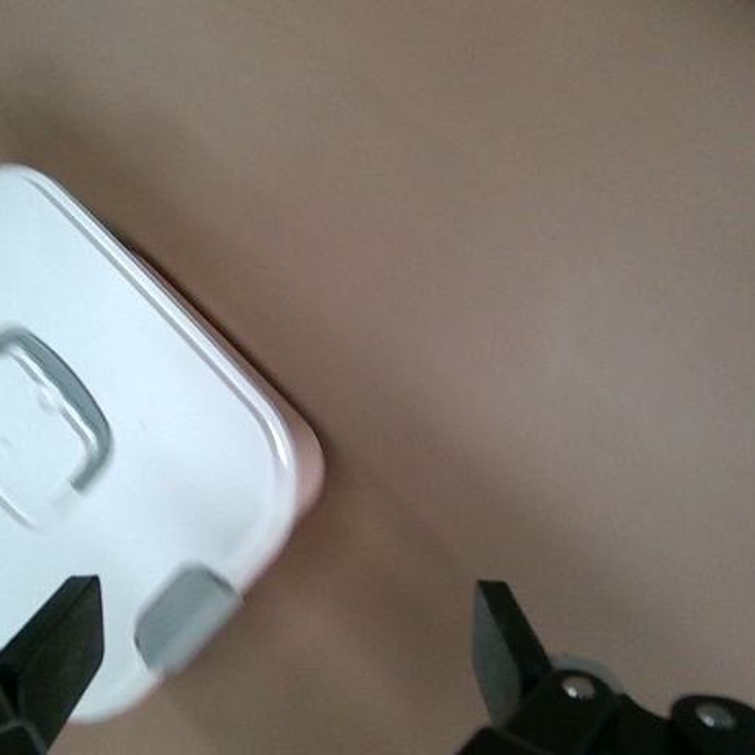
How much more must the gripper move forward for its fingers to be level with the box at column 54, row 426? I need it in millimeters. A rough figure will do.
221 mm
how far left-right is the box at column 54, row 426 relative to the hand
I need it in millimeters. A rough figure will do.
157 mm to the left
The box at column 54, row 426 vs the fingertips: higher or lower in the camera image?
higher
